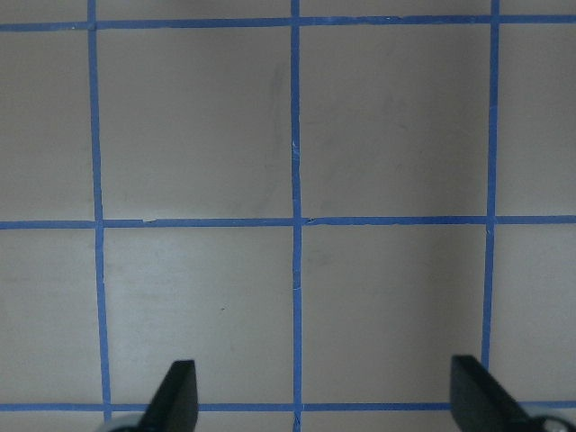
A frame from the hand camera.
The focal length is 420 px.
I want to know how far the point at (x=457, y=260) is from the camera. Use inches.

Roughly 21 in from the viewpoint.

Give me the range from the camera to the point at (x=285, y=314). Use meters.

Roughly 0.53 m.

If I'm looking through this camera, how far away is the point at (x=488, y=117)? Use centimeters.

About 51 cm.

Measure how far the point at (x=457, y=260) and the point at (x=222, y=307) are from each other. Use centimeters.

It's about 30 cm.

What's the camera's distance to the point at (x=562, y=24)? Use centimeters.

Somewhere near 50 cm.

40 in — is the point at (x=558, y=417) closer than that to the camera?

Yes.

